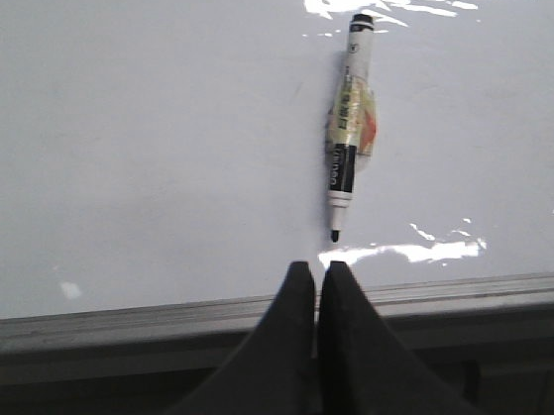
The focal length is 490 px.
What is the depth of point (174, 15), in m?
0.316
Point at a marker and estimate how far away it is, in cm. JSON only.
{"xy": [353, 128], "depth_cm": 28.5}
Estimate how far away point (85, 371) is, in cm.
32.4
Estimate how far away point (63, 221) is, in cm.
29.1
